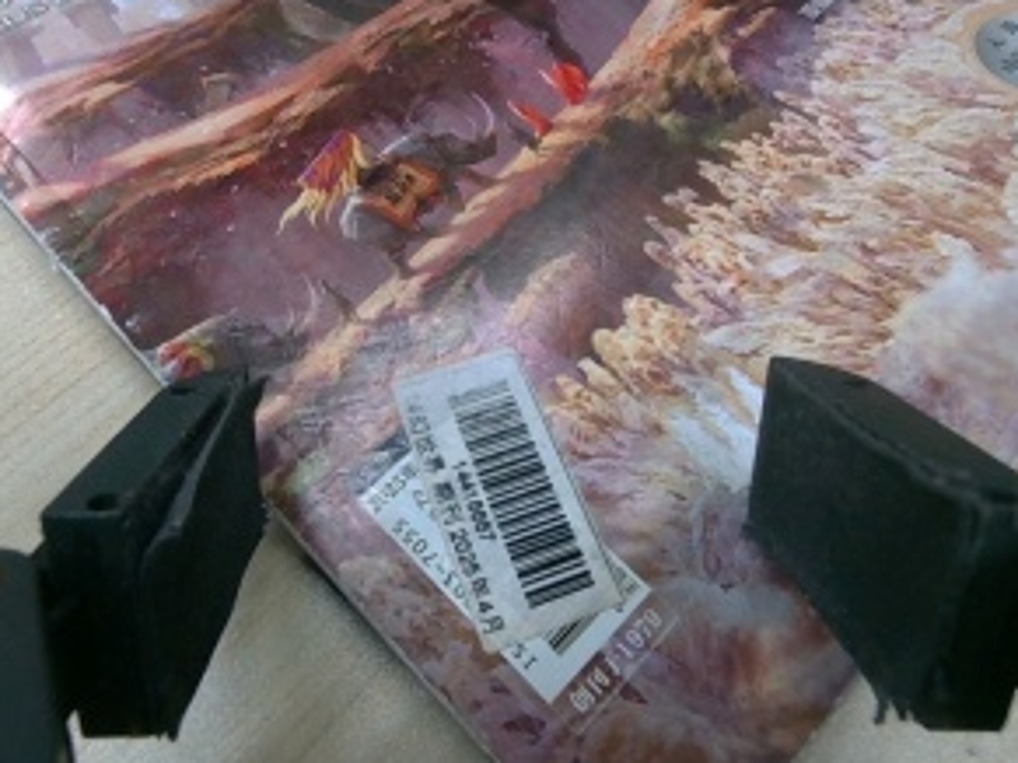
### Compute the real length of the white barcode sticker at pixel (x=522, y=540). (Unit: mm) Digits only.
38

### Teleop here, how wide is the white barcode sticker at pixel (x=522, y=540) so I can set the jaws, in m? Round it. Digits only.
0.02

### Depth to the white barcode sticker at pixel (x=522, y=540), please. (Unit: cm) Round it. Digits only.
10

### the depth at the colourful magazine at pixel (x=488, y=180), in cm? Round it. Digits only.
13

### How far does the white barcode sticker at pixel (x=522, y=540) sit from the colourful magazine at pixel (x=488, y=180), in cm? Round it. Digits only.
6

